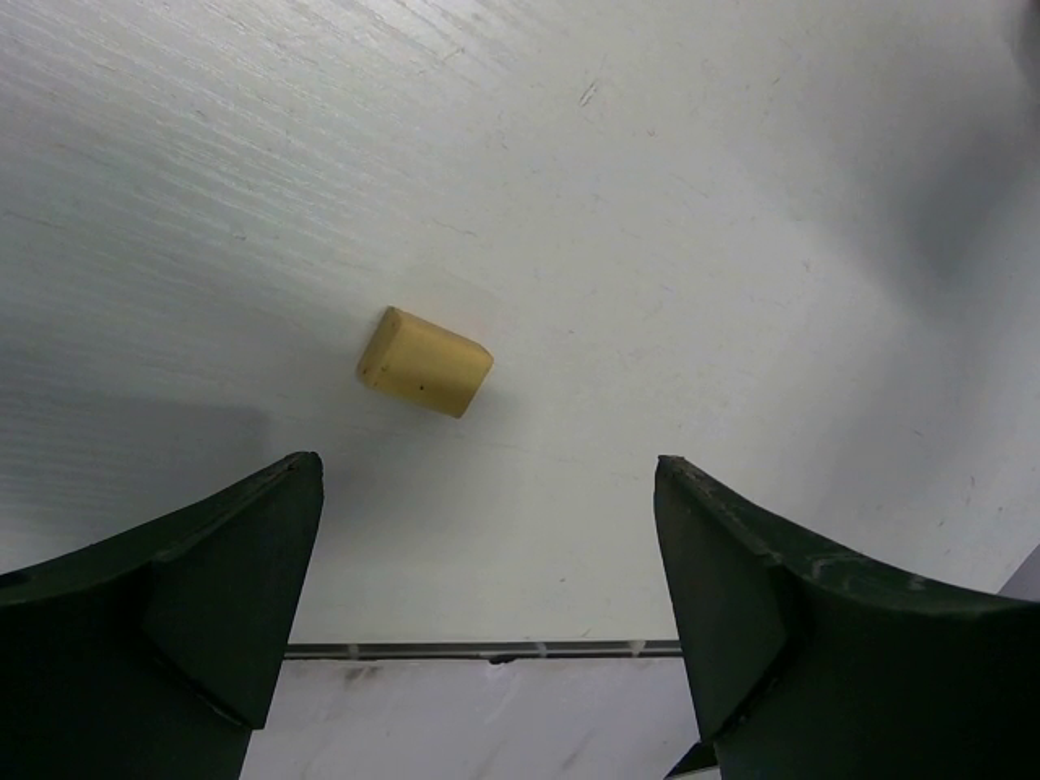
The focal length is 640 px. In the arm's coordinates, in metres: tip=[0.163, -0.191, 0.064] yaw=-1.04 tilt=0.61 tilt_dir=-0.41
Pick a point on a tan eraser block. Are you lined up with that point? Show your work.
Tan eraser block: pixel (416, 361)
Where the gripper would land, going straight down: (419, 390)
Offset right in the image ≈ 0.001 m
Offset up in the image ≈ 0.009 m
Image right, in the arm's axes = (cos(yaw), sin(yaw)) = (cos(-1.04), sin(-1.04)) = (0.506, -0.862)
Image up, in the arm's axes = (-sin(yaw), cos(yaw)) = (0.862, 0.506)
Move = offset right × image right + offset up × image up = 0.001 × (0.506, -0.862) + 0.009 × (0.862, 0.506) = (0.008, 0.004) m
Goal = tip + move = (0.163, -0.191) + (0.008, 0.004) = (0.171, -0.187) m
Distance to move = √(0.008² + 0.004²) = 0.009 m
Lined up (within 0.02 m)? 0.009 < 0.02, so yes
